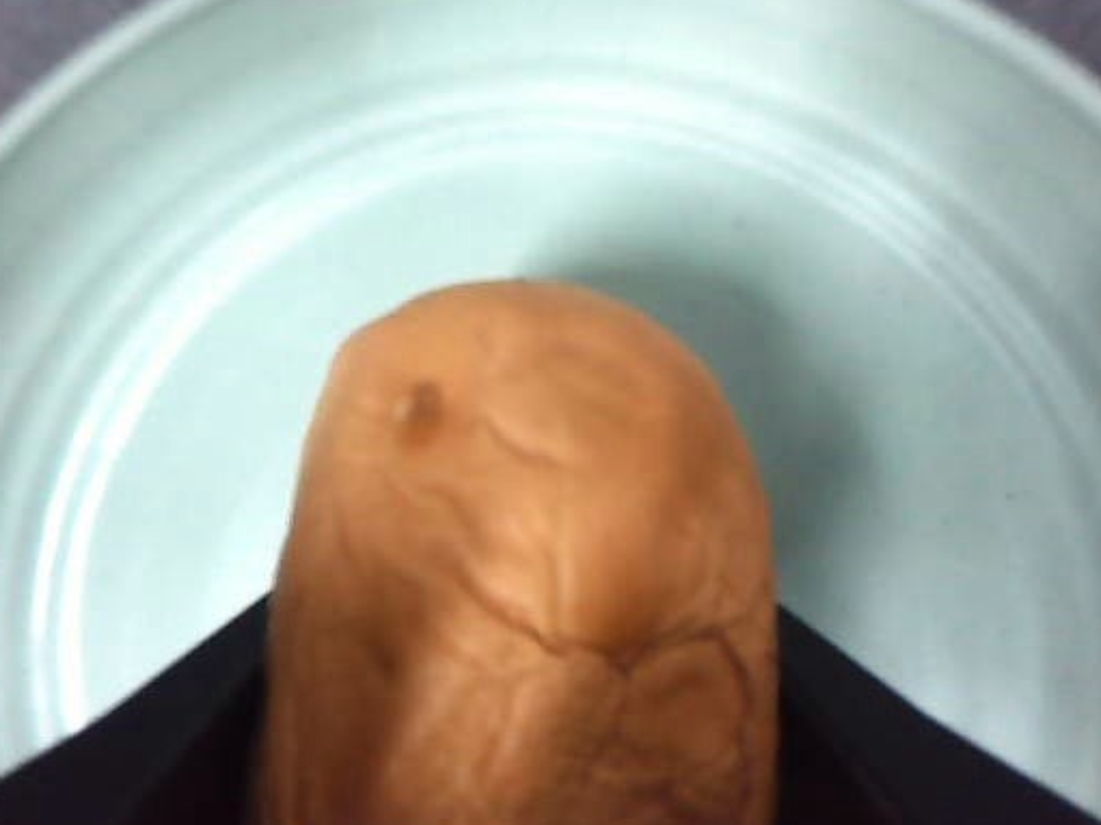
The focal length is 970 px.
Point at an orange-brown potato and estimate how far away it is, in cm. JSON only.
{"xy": [523, 638], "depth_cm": 7.3}
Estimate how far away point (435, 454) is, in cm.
8.2
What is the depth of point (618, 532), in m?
0.078
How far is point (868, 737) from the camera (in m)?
0.083
